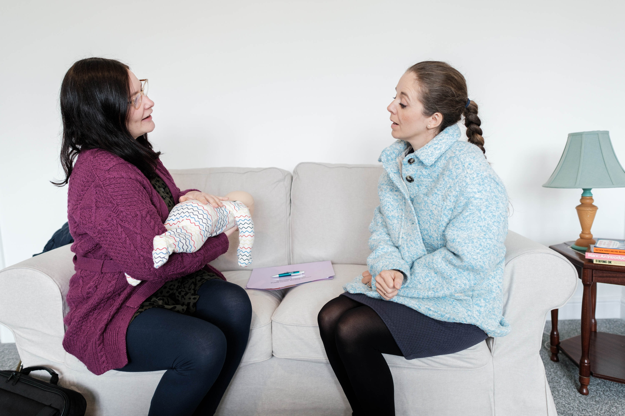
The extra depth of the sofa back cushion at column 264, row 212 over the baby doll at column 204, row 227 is 1.9 ft.
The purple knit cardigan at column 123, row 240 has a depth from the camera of 3.7 ft.
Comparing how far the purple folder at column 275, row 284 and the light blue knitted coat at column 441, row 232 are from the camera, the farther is the purple folder.
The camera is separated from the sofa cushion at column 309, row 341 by 4.4 ft.
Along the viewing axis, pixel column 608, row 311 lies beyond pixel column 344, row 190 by 1.0 ft.
